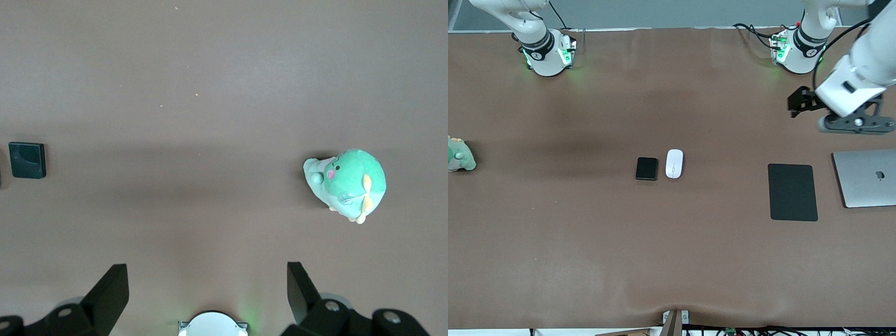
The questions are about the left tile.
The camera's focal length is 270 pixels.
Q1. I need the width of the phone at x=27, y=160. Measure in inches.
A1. 3.0

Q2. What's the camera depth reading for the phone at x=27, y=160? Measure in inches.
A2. 24.6

